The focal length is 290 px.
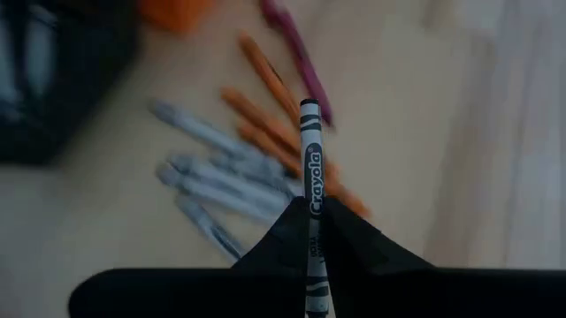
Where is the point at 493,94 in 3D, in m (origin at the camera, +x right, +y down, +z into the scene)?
(0.154, -0.049, 0.212)

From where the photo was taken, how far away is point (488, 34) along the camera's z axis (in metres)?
0.23

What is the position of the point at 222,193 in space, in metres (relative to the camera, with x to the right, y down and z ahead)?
(-0.034, 0.017, 0.151)

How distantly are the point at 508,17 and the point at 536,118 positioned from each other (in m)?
0.10

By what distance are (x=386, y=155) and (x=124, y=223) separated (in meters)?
0.15

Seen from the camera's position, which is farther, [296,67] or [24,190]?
[296,67]

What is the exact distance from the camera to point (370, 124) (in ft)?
0.61

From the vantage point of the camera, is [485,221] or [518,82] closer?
[485,221]

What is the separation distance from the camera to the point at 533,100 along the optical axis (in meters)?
0.22

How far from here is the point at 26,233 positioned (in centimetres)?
13.6

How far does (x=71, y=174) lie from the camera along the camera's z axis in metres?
0.15

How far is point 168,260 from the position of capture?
14.2cm

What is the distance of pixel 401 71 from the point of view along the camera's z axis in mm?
205

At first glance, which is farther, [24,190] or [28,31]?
[28,31]

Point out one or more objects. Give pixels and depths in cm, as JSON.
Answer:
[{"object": "single grey-white crayon", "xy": [311, 177], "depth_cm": 9.8}]

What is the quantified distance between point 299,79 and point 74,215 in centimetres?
14.7

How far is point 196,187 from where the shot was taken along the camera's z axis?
0.15 metres

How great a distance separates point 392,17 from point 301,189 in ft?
0.52
